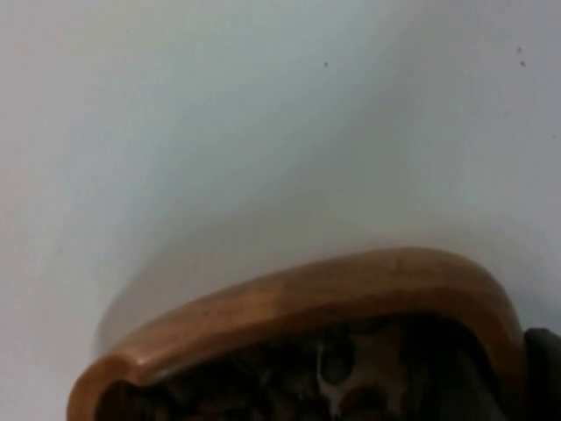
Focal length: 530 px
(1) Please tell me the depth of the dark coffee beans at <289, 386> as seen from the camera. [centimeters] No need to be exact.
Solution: 11 centimeters
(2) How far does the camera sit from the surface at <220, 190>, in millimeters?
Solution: 116 millimeters
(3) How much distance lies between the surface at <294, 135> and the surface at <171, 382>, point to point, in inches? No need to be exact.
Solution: 2 inches
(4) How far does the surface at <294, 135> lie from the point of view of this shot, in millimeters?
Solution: 114 millimeters
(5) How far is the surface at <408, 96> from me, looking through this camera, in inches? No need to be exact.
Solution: 4 inches
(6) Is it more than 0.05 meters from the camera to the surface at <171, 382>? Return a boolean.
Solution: true
